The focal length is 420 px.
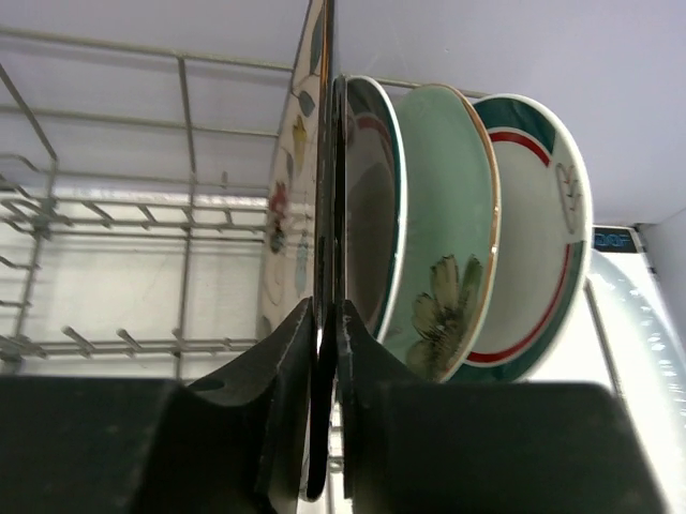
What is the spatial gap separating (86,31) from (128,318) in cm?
20.4

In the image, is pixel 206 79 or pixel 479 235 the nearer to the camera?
pixel 479 235

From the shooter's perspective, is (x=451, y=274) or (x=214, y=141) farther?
(x=214, y=141)

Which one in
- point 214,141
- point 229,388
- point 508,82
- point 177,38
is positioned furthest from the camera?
point 214,141

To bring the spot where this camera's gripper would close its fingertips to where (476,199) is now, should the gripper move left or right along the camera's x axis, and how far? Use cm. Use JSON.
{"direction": "right", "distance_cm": 7.3}

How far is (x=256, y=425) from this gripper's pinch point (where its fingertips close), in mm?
98

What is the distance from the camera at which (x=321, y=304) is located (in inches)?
4.94

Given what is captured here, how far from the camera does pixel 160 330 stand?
33.8 centimetres

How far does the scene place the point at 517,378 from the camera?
236 mm

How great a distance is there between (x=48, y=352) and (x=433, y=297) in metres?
0.274

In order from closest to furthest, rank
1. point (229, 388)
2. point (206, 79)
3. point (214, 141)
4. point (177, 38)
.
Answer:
point (229, 388)
point (177, 38)
point (206, 79)
point (214, 141)

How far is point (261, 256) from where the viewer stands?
38.6 cm

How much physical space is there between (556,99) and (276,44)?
22.5 centimetres

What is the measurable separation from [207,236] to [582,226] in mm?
296

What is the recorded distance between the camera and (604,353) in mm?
432

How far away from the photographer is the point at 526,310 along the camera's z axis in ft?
0.773

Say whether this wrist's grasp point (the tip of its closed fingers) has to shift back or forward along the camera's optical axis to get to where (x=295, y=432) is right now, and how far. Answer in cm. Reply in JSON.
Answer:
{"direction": "back", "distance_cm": 5.5}

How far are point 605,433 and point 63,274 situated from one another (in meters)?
0.391

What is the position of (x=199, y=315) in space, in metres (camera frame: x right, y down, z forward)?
(-0.120, 0.044, 0.351)

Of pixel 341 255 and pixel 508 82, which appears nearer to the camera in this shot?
pixel 341 255

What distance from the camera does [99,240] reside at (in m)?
0.355

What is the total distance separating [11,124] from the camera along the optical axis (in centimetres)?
30.4

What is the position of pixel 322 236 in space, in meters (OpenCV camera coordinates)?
(-0.007, -0.008, 0.129)

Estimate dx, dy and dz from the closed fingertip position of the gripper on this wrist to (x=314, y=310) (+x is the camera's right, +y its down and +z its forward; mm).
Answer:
(-2, -3, -23)

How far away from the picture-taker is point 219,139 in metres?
0.339

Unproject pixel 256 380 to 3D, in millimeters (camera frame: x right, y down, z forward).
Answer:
(-16, 22, 79)

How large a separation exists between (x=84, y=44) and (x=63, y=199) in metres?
0.139
